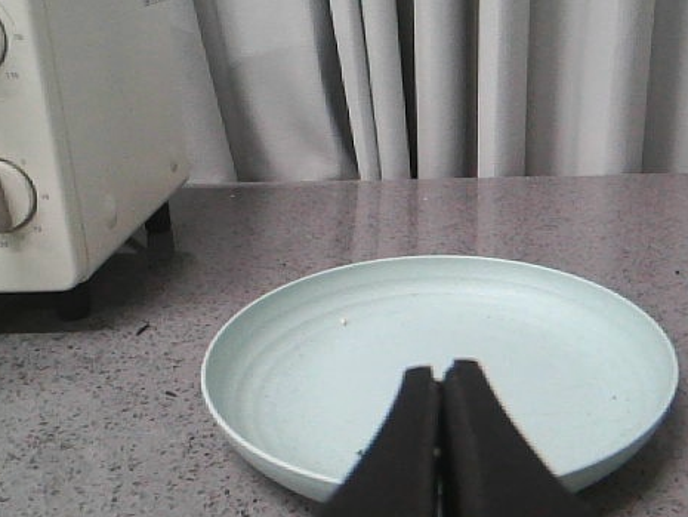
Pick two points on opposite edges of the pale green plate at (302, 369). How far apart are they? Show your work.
Real size ~ 19.2 cm
Opposite edges: (201, 385), (676, 365)
Apparent size = sqrt((676 - 201)**2 + (385 - 365)**2) = 475 px
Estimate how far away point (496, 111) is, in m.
0.672
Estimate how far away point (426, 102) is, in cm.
67.3
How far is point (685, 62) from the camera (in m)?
0.692
